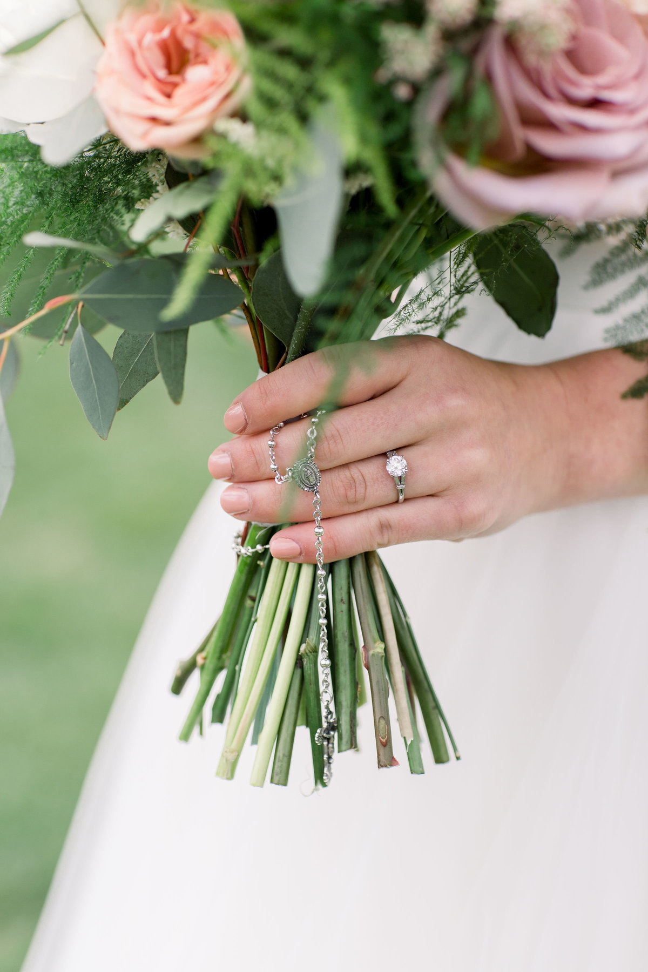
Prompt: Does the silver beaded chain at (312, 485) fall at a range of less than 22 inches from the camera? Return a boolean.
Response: true

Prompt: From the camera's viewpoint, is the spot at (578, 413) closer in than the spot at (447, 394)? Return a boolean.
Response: false

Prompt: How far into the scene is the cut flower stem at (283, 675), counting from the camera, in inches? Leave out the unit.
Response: 16.7

